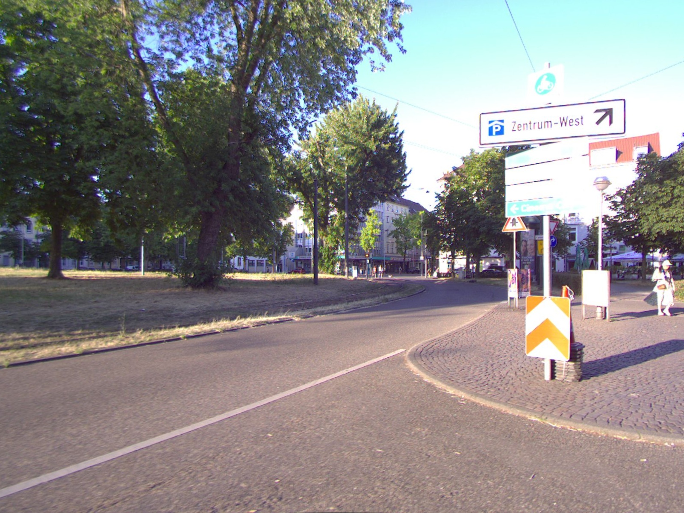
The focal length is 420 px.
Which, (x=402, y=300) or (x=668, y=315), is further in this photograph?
(x=402, y=300)

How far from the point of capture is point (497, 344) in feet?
24.5

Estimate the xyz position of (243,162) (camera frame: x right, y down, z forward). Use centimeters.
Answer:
(-426, -391, 1823)

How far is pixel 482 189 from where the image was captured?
42125 mm

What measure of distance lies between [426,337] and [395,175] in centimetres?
3720

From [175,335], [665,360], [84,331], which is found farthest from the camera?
[84,331]

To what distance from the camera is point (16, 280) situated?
57.7ft

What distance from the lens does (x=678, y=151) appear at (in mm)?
22591

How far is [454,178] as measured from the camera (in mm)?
44070

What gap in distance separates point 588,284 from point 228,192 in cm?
1255

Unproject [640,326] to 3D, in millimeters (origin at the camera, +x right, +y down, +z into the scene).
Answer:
(6838, 1540, 9619)

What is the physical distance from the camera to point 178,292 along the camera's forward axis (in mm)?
16816

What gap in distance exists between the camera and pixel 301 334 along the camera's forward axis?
348 inches

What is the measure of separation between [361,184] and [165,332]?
3932 cm

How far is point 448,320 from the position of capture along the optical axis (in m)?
10.8

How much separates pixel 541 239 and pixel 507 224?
10.1 m

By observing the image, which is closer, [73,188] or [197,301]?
[197,301]

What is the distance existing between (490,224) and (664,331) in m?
25.6

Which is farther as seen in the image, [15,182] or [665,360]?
[15,182]

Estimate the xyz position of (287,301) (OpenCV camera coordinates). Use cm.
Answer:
(-210, 168, 1632)

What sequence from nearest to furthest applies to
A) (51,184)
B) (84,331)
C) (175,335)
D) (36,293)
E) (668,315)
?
(175,335) → (84,331) → (668,315) → (36,293) → (51,184)

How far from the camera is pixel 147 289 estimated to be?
1704 centimetres

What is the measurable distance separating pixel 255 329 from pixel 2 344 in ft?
15.4
